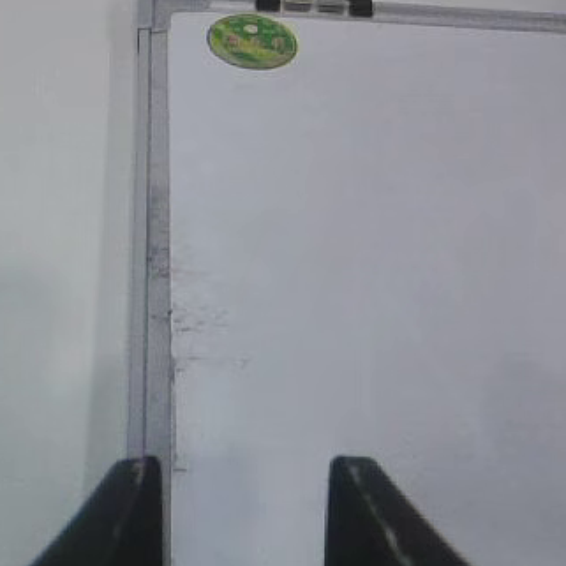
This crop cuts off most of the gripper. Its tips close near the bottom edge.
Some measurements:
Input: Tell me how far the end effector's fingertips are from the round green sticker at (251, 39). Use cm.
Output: 41.1 centimeters.
